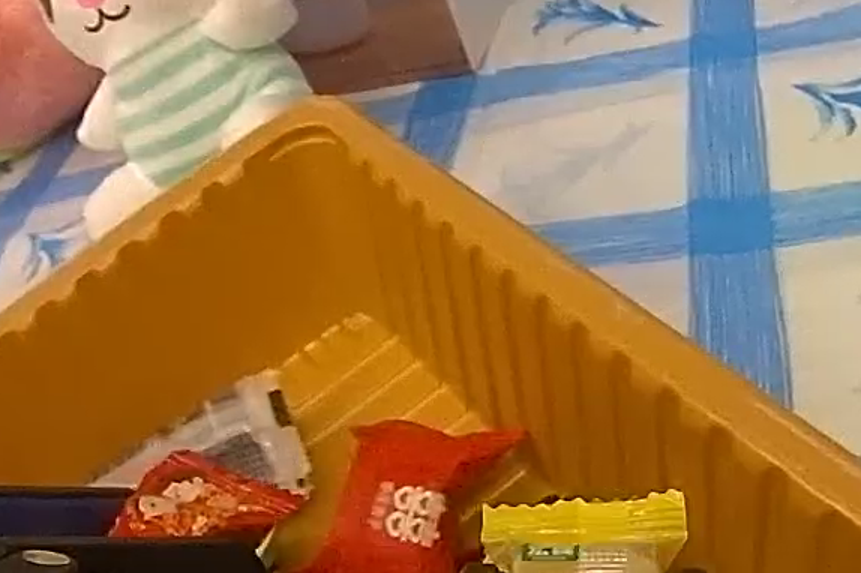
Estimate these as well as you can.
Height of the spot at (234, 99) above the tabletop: 5.7 cm
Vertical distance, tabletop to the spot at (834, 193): 0.0 cm
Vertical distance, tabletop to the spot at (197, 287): 4.0 cm
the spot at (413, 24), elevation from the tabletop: 2.8 cm
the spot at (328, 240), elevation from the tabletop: 3.2 cm
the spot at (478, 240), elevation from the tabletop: 6.4 cm
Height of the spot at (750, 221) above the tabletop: 0.0 cm
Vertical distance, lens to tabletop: 23.0 cm
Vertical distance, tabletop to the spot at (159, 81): 7.1 cm
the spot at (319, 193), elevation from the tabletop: 4.6 cm
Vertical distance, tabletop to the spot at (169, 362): 2.5 cm
